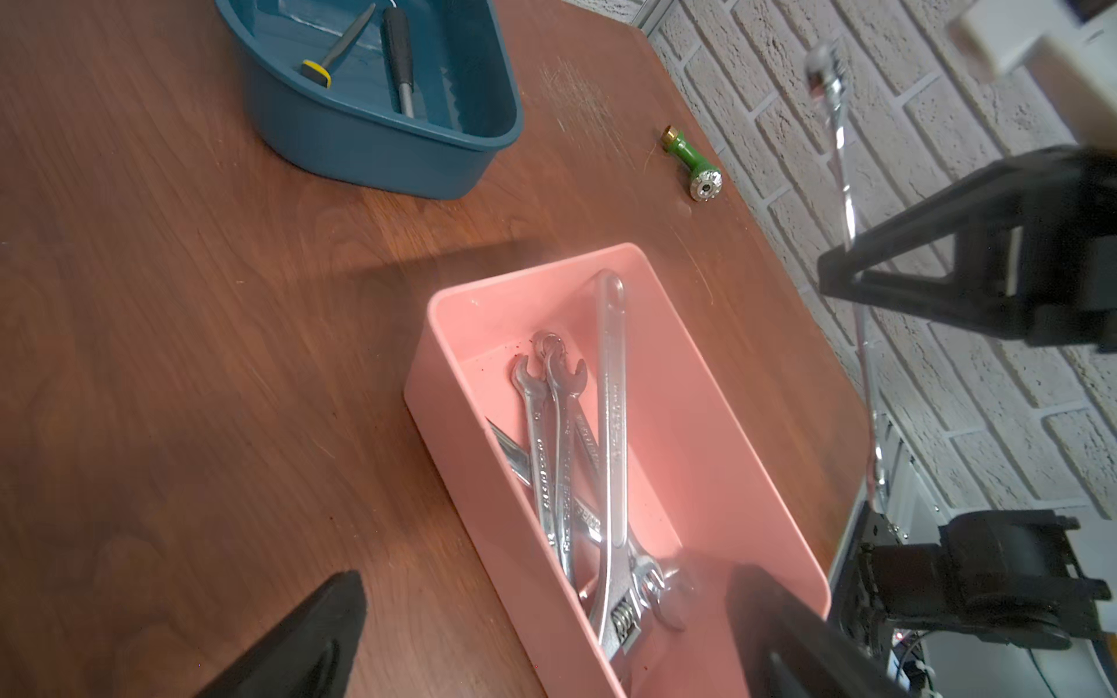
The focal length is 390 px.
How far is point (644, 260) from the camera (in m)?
0.247
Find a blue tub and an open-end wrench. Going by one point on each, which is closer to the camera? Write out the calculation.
Blue tub: at (339, 129), depth ≈ 20.8 cm
Open-end wrench: at (533, 388), depth ≈ 25.7 cm
Comparison: 20.8 < 25.7
Closer to the camera: blue tub
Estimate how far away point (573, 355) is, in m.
0.285
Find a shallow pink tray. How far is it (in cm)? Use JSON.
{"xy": [707, 507], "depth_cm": 26.3}
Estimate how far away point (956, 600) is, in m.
0.337
